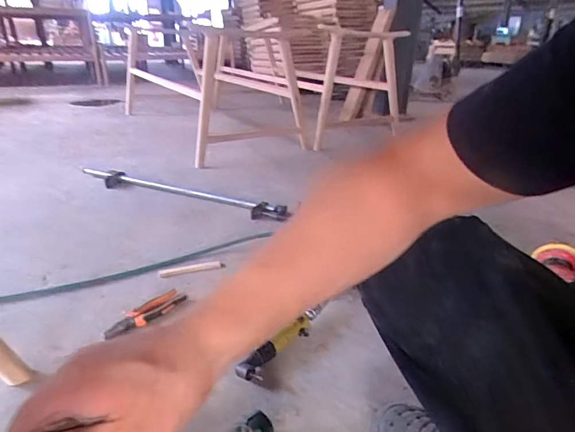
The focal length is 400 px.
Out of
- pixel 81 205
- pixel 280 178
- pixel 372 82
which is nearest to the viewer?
pixel 81 205

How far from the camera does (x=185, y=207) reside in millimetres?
1403

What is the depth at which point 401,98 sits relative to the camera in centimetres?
230.8

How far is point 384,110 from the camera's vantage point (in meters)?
2.405

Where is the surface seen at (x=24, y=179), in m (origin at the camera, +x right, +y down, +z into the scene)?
(-1.027, -0.143, 1.551)

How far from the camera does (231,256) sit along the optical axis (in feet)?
3.752

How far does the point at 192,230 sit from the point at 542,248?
0.978 m

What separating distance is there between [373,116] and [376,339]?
1.847 meters

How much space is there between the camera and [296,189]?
1741 mm

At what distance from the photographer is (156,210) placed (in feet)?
4.431

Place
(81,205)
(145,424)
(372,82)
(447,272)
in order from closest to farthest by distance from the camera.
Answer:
1. (145,424)
2. (447,272)
3. (81,205)
4. (372,82)

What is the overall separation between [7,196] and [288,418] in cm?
128.8

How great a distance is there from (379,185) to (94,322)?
0.802 metres

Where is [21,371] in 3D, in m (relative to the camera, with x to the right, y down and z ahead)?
(-0.485, 0.284, 0.723)

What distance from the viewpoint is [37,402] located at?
0.221 m

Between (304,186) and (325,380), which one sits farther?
(304,186)

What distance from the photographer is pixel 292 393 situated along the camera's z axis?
729 mm

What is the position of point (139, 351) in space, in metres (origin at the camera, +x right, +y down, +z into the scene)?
(-0.089, 0.082, 0.239)

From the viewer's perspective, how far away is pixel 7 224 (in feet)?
4.030

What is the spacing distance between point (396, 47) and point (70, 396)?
7.009ft

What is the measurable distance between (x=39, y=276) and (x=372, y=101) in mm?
1944

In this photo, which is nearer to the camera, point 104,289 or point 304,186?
point 104,289

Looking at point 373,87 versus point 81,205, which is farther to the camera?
point 373,87
